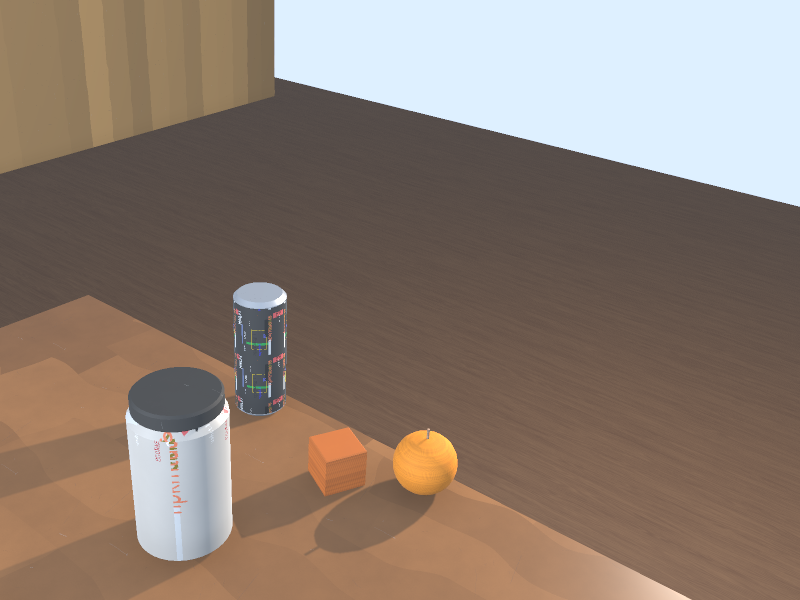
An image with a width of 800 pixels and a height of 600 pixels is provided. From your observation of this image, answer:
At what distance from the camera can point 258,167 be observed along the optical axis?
4453mm

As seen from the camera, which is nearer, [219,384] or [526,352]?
[219,384]

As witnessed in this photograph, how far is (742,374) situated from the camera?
9.267 feet

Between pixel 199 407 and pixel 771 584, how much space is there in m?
1.80

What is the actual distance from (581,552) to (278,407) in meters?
0.34

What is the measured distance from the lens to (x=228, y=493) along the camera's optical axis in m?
0.66

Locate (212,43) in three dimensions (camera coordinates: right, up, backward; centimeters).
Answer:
(-120.3, 164.6, -519.3)

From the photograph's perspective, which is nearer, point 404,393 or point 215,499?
point 215,499

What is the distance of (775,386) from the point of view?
9.083ft

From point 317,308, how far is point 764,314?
179.5 centimetres

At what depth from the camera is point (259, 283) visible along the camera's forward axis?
2.702 feet

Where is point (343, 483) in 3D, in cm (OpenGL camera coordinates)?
(-5.2, -16.9, -74.6)

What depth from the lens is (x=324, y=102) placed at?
5872 mm

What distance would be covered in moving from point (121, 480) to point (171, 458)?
167 mm

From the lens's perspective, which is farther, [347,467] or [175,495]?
[347,467]

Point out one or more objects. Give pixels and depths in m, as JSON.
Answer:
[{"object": "jar", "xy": [180, 462], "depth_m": 0.610}]

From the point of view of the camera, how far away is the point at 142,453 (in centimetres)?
61.1

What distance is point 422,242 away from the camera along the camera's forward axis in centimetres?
367.4
